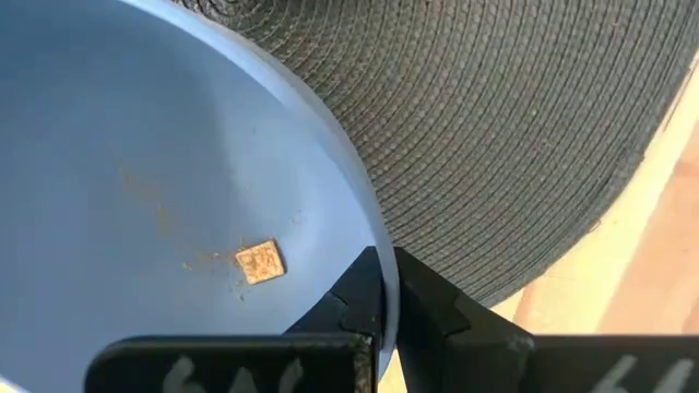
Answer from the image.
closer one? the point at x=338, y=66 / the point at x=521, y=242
point at x=338, y=66
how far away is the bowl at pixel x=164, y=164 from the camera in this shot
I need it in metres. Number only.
0.135
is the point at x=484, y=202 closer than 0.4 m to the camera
yes
